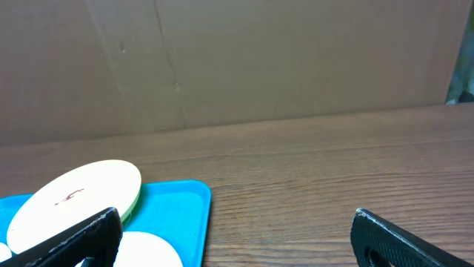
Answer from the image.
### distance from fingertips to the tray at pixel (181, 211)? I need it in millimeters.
Measured from the fingertips, the tray at pixel (181, 211) is 291 mm away.

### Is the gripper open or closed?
The gripper is open, with its two fingers wide apart.

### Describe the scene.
A brown wood-grain surface stretches back to a plain grey-brown upright panel. On the left, a blue tray or rack holds white, round items that look like plates. Two dark gripper fingers show at the bottom of the view.

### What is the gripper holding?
Nothing appears to be held between the gripper's fingers.

